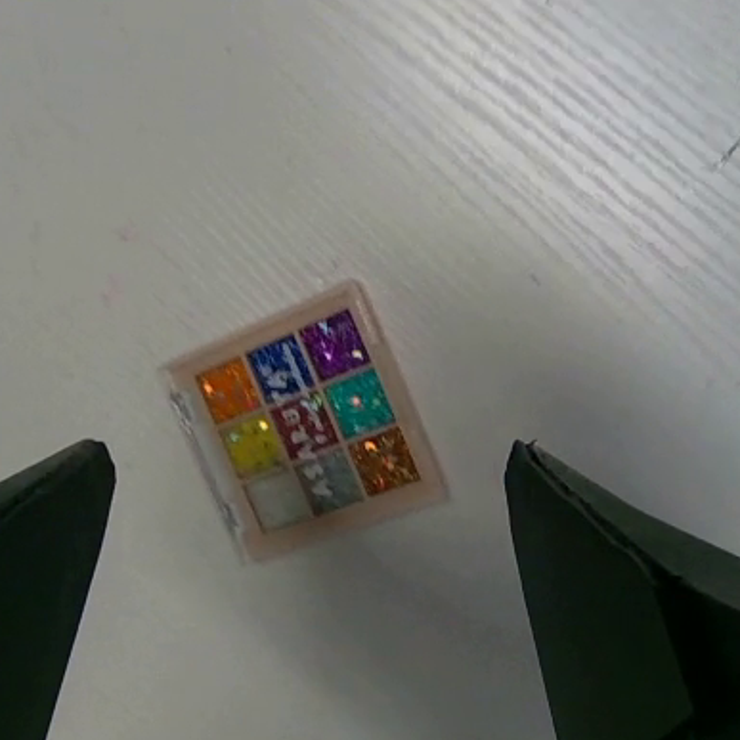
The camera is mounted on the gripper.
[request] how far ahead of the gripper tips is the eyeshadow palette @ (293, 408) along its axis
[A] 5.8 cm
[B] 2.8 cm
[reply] A
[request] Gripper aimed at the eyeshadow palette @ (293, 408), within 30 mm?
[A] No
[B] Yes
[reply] A
